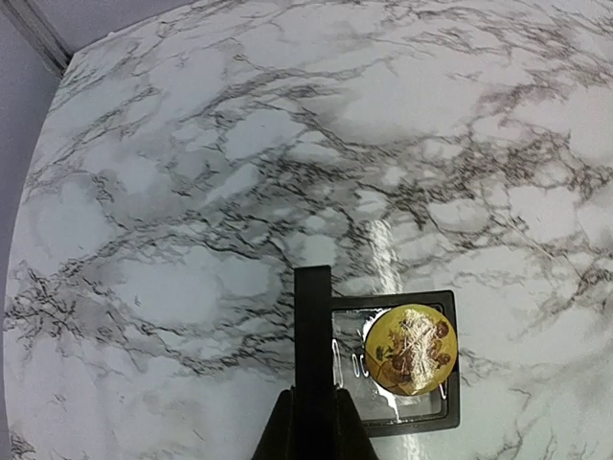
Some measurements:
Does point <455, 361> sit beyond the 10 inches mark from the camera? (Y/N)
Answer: N
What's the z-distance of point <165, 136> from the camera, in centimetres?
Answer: Around 23.0 centimetres
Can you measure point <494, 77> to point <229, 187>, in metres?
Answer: Around 0.232 metres
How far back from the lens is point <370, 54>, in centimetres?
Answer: Around 23.8 centimetres
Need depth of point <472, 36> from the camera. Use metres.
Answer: Around 0.239 metres
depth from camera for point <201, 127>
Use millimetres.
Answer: Around 228 millimetres
